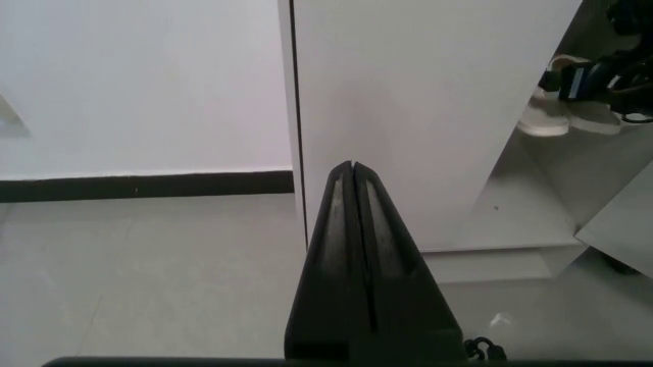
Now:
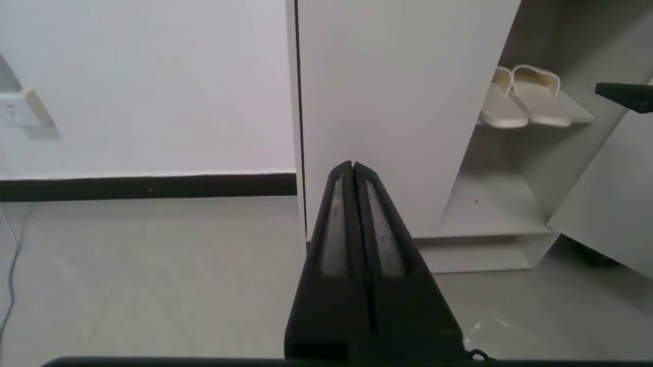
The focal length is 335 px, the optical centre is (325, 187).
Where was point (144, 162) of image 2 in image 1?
[127, 161]
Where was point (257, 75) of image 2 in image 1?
[249, 65]
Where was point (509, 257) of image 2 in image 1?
[528, 265]
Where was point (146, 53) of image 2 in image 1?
[118, 40]
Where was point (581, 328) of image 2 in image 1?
[605, 346]
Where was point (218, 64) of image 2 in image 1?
[203, 53]
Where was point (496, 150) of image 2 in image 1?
[518, 147]
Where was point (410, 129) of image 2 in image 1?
[430, 143]
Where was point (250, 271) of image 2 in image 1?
[246, 282]
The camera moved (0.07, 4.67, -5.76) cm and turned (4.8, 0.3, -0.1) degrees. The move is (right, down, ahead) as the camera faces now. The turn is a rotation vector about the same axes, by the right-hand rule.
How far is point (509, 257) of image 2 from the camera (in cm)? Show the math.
In image 1: (528, 265)
Lens distortion: small
Without the rotation = (528, 265) rotated by (-4.8, -0.3, 0.1) degrees = (530, 295)
Parallax in y = 295 − 257 = 38 px
Pixels from centre = 295 − 187 = 108 px
Depth = (focal length × move down − pixels from centre × move ahead) ÷ parallax = (335 × 4.67 − 108 × (-5.76)) ÷ 38 = (1564.45 − (-622.08)) ÷ 38 = 2186.53 ÷ 38 = 57.5 cm
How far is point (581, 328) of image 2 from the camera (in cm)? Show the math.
In image 1: (605, 346)
Lens distortion: small
Without the rotation = (605, 346) rotated by (-4.8, -0.3, 0.1) degrees = (614, 382)
Parallax in y = 382 − 328 = 54 px
Pixels from centre = 382 − 187 = 195 px
Depth = (focal length × move down − pixels from centre × move ahead) ÷ parallax = (335 × 4.67 − 195 × (-5.76)) ÷ 54 = (1564.45 − (-1123.2)) ÷ 54 = 2687.65 ÷ 54 = 49.8 cm
